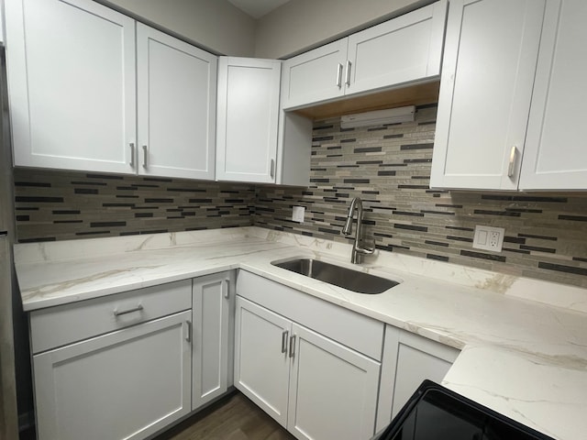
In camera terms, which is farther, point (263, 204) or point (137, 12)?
point (263, 204)

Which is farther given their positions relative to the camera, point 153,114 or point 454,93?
point 153,114

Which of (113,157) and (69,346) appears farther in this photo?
(113,157)

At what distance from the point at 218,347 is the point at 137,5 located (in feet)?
5.91

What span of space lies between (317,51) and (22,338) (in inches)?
82.6

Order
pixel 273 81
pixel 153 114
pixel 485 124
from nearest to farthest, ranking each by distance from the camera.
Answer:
pixel 485 124
pixel 153 114
pixel 273 81

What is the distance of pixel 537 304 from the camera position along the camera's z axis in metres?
1.12

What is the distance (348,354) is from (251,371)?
70 centimetres

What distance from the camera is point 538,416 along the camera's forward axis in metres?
0.53

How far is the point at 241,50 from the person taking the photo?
179 centimetres

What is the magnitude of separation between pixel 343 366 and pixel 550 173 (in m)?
1.01

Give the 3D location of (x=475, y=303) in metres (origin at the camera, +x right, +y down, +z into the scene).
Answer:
(0.73, 0.34, 1.08)

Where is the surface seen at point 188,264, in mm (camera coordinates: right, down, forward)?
(-562, 238, 1444)

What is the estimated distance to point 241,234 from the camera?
7.47 ft

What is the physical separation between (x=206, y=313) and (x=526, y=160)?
5.00 ft

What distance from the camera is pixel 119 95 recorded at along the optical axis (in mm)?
1314

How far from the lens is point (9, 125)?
1068 mm

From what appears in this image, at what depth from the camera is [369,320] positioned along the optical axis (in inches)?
39.5

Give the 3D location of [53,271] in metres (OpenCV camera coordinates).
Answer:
(-1.08, 0.23, 1.22)

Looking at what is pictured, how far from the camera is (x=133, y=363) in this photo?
119 cm

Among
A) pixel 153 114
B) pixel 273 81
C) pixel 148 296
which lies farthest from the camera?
pixel 273 81

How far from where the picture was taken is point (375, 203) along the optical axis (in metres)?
1.62

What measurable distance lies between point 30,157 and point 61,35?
53 cm
